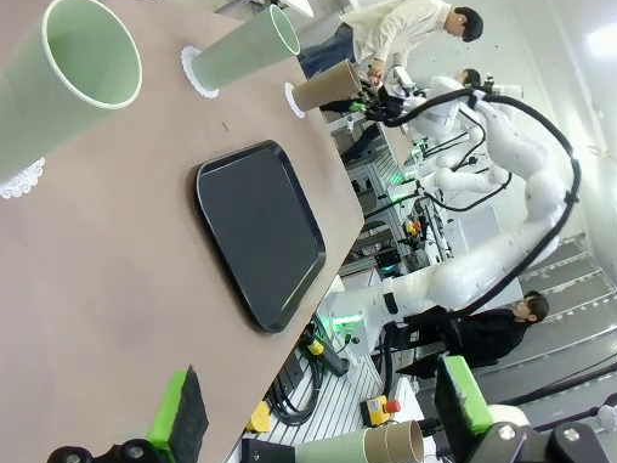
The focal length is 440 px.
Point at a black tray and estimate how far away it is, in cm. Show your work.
Position in the image: (249, 196)
Edges: (230, 155), (297, 307)
Span in pixels = sqrt((297 - 230)**2 + (307 - 155)**2) = 166 px
Physical span ~ 25.8 cm
Distance = focal length * physical span / span in pixels = 440 * 25.8 / 166 = 68.4 cm
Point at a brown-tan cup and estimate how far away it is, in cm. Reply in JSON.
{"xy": [338, 83], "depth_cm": 100.6}
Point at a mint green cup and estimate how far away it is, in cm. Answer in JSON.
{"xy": [262, 41], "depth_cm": 59.4}
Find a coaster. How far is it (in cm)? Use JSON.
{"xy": [15, 187], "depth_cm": 30.6}
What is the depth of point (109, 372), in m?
0.34
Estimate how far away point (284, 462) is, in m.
0.74
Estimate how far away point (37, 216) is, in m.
0.32
